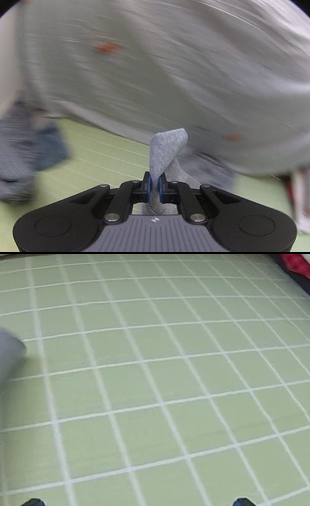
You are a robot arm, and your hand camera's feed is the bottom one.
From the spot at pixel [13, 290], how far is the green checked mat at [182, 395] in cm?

21.8 cm

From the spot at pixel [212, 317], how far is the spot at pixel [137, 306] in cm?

7.7 cm

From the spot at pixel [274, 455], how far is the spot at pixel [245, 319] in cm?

17.5 cm

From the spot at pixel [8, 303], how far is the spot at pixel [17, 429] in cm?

16.3 cm

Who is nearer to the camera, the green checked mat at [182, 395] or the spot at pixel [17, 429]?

the spot at pixel [17, 429]

